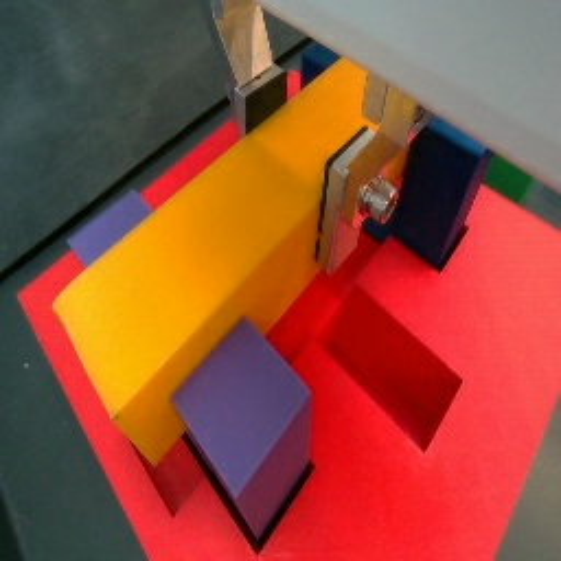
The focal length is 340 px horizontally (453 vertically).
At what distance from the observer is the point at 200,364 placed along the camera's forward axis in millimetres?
103

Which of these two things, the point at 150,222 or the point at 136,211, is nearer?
the point at 150,222

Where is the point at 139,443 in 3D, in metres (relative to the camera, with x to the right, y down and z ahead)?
(-0.038, 0.034, 0.096)

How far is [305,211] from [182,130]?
27.3 cm

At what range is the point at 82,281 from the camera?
0.332 ft

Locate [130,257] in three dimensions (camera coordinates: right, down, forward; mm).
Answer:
(-44, -6, 105)

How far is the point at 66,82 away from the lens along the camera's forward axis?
284 mm

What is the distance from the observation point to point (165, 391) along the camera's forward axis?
0.095 metres

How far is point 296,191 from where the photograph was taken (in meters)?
0.117

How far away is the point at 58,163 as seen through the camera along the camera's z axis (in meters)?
0.282

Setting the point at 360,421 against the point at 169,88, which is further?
the point at 169,88

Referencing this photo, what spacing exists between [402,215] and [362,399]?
7.9 centimetres

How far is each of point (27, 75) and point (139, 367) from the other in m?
0.281

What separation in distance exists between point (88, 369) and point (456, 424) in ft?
0.468

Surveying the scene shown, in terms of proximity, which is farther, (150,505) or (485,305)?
(485,305)

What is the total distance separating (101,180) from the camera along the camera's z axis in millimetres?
299

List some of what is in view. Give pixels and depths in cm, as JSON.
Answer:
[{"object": "purple block", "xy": [246, 417], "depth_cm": 9.5}]

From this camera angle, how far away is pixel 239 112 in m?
0.129
